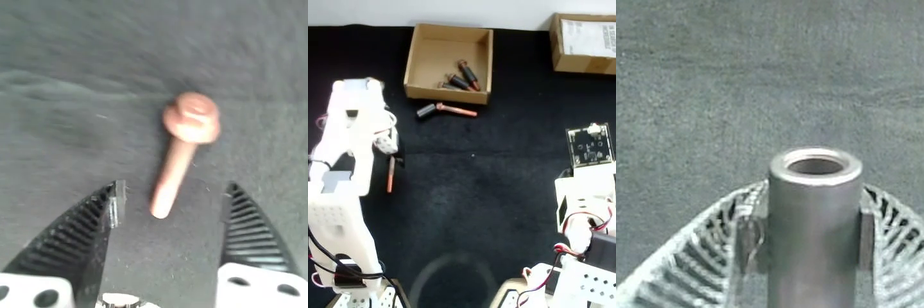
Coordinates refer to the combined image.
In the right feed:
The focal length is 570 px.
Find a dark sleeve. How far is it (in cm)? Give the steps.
Position in the image: (814, 250)
Opposite edges: (763, 241), (859, 247)
Size in pixels = sqrt((859 - 763)**2 + (247 - 241)**2) = 96 px
Real size ~ 2.1 cm
Depth = focal length * real size / size in pixels = 570 * 2.1 / 96 = 12.5 cm
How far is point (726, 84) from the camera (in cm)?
26.7
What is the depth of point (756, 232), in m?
0.117
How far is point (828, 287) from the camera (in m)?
0.122
